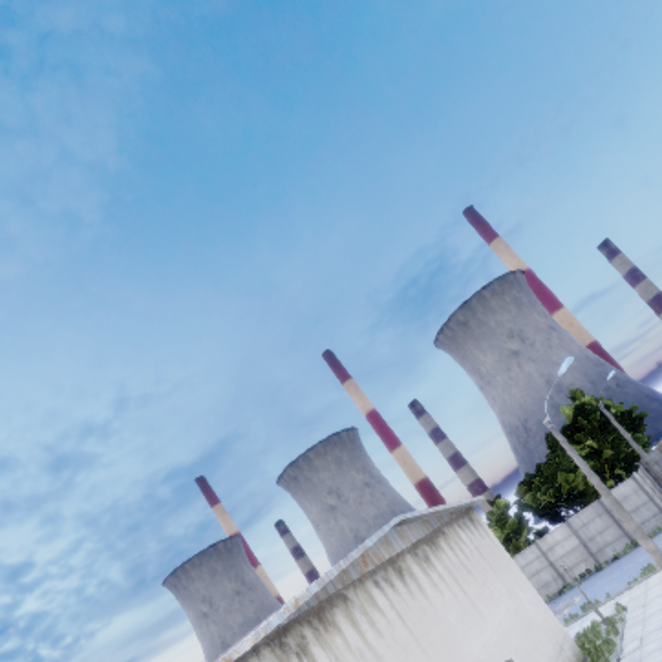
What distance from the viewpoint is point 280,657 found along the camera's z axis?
12140 millimetres

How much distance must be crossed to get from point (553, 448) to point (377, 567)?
114 ft

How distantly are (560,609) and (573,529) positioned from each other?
652cm

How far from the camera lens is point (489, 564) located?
2270cm

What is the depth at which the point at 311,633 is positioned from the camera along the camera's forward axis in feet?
43.6

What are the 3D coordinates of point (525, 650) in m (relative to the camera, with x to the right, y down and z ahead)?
(7.20, 11.84, 19.65)

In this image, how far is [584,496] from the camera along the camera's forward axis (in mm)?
40573

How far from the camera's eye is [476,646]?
57.9ft

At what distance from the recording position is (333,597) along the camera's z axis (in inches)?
582

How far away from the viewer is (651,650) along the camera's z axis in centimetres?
1915

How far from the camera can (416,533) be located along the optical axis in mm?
20372

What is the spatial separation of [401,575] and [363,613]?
2.99 metres

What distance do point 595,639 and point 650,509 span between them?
51.3ft

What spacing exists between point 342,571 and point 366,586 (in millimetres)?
928

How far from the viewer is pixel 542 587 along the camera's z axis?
39.1 meters

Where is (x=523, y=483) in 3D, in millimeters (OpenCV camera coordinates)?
(15775, 12693, 45235)

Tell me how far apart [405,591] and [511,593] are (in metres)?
7.54

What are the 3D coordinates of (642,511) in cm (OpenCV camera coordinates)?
(2093, 1224, 3646)
